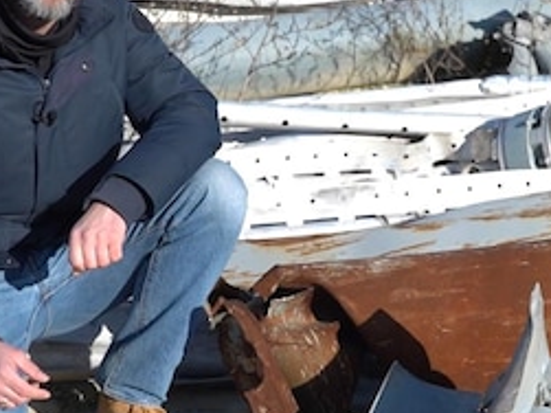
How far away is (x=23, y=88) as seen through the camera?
3504 millimetres

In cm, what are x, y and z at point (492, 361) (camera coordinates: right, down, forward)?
(52, 37, 371)

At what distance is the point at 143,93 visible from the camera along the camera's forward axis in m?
3.74

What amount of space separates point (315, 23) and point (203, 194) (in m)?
2.51

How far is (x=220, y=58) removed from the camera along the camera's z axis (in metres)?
5.85

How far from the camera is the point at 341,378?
3.72m

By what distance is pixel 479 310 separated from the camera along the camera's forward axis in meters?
3.70

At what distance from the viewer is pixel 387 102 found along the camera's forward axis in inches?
217

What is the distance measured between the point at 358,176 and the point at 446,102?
651 millimetres

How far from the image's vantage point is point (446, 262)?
3749 mm

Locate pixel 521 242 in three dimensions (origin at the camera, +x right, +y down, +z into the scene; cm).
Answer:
(61, 9, 390)

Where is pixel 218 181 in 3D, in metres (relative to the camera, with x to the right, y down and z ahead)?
(-0.14, -0.06, 3.75)

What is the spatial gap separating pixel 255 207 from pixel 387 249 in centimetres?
62

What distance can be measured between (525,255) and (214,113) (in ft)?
2.71

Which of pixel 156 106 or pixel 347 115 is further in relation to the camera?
pixel 347 115

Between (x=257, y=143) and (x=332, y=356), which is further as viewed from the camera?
(x=257, y=143)

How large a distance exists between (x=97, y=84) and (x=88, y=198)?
306 mm

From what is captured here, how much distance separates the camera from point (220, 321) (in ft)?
12.1

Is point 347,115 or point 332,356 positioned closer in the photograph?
point 332,356

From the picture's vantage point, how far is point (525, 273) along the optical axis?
12.3 feet

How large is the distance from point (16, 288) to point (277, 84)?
2419 mm
